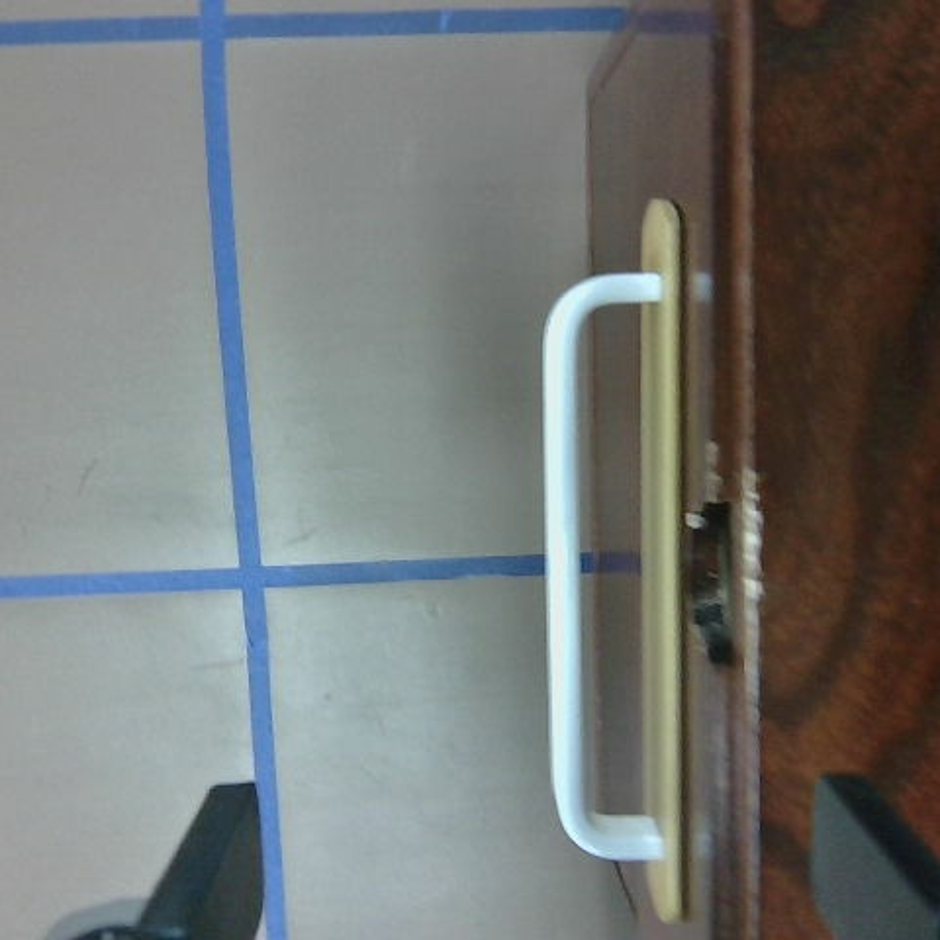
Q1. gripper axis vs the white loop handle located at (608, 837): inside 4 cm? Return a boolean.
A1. false

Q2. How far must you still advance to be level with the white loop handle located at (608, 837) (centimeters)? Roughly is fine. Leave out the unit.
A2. 12

